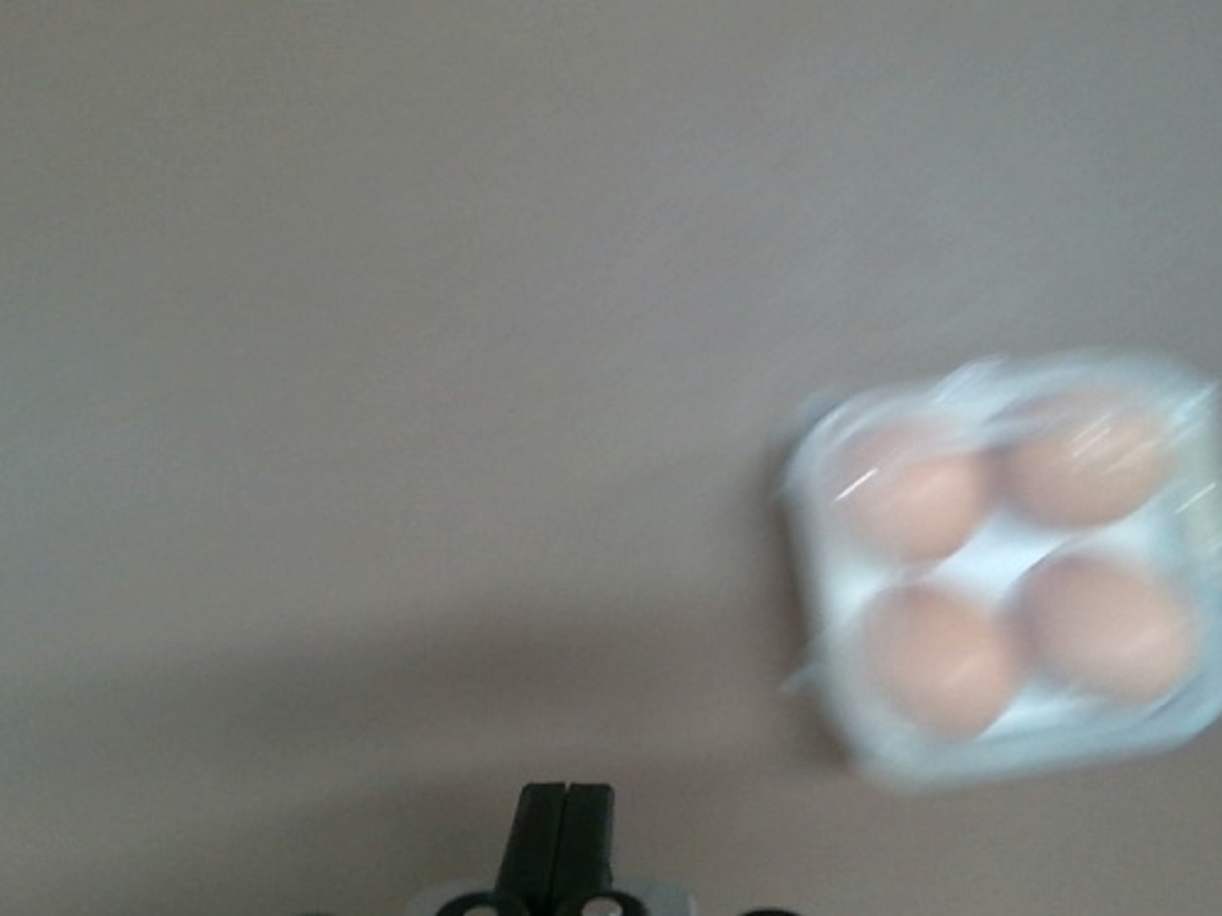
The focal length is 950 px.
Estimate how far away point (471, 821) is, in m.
0.295
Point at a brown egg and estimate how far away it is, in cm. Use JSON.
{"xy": [1113, 630], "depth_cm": 23.3}
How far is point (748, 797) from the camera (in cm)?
29.3
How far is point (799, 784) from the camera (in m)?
0.292
